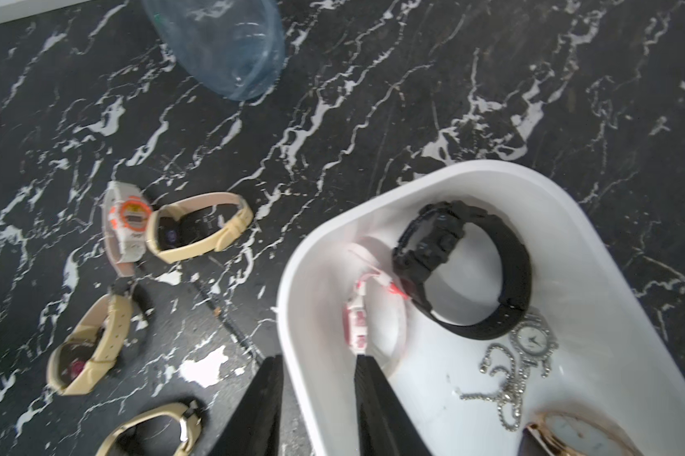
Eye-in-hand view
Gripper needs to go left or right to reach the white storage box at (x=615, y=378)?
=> Right
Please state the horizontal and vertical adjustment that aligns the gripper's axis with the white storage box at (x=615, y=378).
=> Right: 170 millimeters; down: 64 millimeters
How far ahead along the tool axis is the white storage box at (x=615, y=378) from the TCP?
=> 42 millimeters
